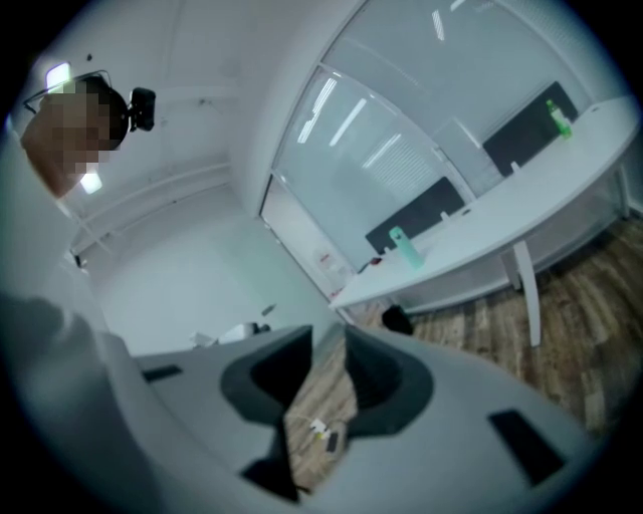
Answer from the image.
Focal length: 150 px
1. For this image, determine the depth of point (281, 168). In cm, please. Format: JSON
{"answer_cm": 165.2}
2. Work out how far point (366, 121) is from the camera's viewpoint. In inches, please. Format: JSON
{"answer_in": 35.3}
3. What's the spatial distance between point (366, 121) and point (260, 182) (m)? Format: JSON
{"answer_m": 1.616}
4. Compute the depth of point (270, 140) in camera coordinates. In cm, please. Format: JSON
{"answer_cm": 148.4}
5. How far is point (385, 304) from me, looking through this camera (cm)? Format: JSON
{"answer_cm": 165.8}
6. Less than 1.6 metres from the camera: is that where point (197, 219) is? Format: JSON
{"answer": false}
